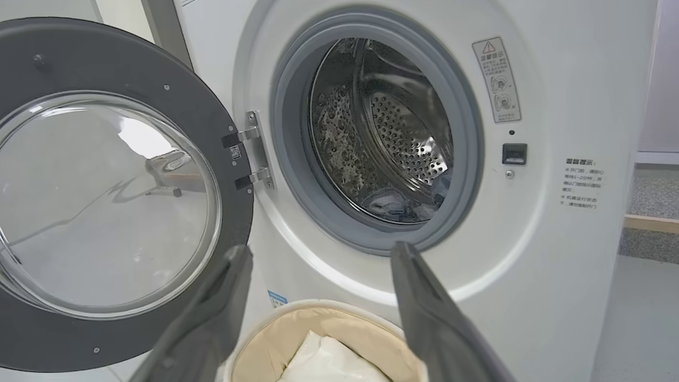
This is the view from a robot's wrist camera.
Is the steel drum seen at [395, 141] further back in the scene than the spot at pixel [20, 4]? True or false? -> False
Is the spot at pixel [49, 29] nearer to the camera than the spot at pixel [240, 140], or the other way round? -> That would be the spot at pixel [49, 29].
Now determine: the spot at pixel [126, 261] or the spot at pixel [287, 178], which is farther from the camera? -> That's the spot at pixel [287, 178].
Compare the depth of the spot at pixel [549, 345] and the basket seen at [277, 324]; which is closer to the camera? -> The spot at pixel [549, 345] is the nearer one.
